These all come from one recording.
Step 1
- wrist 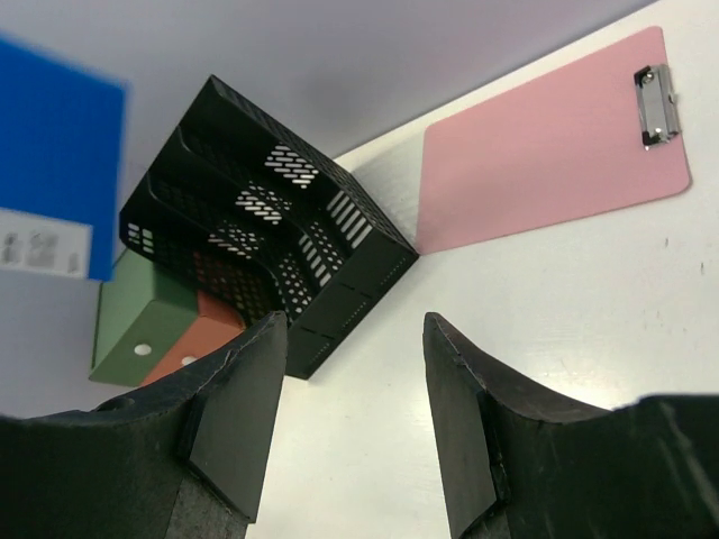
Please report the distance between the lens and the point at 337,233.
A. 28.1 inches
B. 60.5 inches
A
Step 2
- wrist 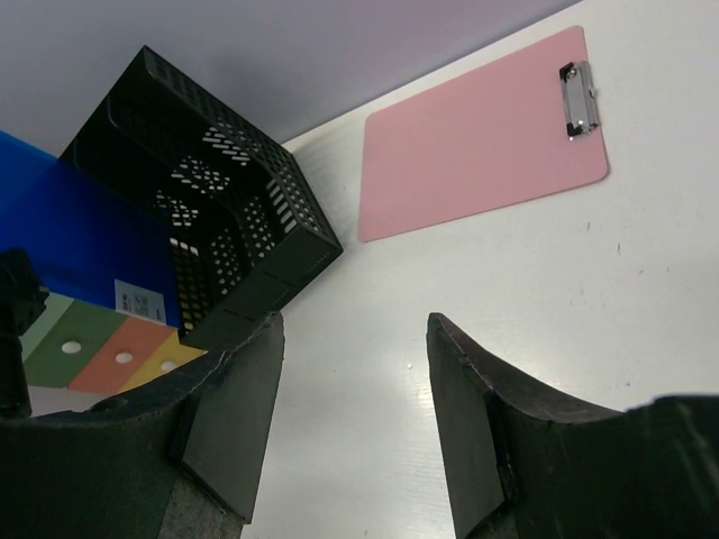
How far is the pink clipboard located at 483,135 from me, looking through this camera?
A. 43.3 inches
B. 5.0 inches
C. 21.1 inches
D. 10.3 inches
C
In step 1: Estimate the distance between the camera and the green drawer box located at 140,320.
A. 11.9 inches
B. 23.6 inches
B
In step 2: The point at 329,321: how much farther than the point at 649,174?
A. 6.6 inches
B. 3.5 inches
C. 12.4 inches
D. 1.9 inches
A
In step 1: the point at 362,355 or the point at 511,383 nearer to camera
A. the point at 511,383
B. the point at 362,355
A
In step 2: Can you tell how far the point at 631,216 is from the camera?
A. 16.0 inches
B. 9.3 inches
A
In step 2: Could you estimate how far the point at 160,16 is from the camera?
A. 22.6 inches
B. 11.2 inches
A
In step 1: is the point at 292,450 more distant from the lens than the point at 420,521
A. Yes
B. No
A
